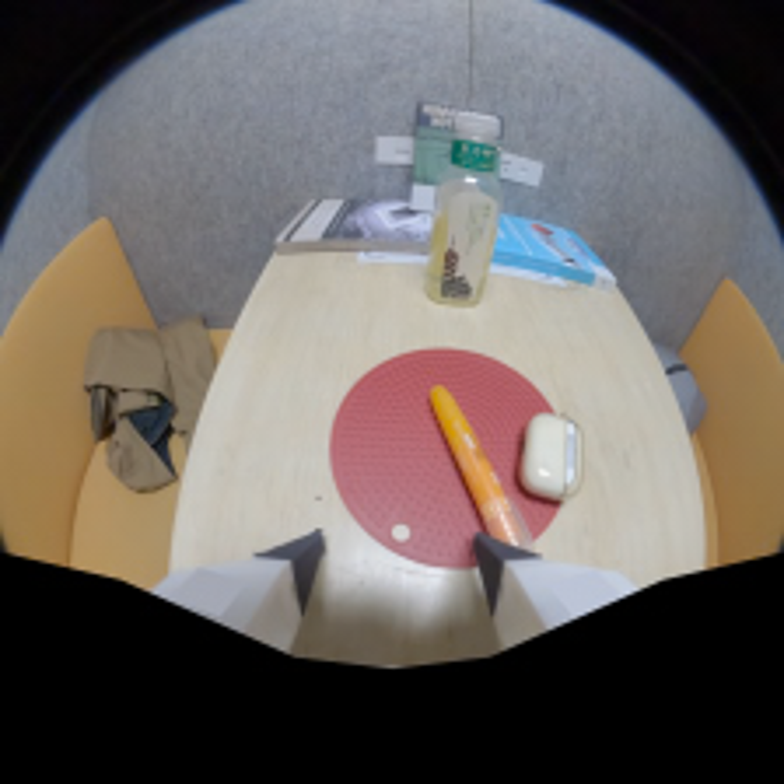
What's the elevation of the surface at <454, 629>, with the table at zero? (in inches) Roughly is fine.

Relative to the table, the height of the surface at <454, 629> is 0 in.

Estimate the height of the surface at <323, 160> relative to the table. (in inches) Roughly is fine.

The surface at <323, 160> is 4 in above the table.

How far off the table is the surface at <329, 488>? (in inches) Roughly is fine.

The surface at <329, 488> is 0 in above the table.

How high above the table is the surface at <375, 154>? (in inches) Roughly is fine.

Measured up from the table, the surface at <375, 154> is at 5 in.

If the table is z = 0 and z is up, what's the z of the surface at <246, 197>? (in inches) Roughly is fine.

Measured up from the table, the surface at <246, 197> is at 2 in.

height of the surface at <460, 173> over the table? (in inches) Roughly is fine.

The surface at <460, 173> is 5 in above the table.

